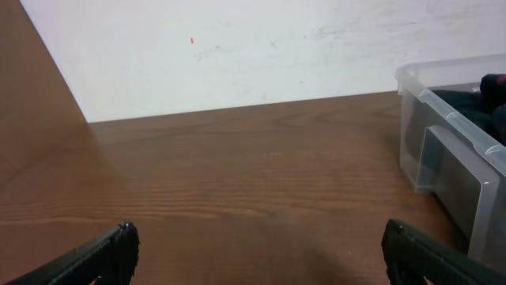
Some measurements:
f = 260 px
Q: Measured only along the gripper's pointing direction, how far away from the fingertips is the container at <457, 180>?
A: 13.6 centimeters forward.
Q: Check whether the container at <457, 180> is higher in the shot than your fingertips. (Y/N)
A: Y.
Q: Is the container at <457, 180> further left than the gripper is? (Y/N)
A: N
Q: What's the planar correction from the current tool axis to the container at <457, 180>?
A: 19.8 centimeters right, then 7.0 centimeters down.
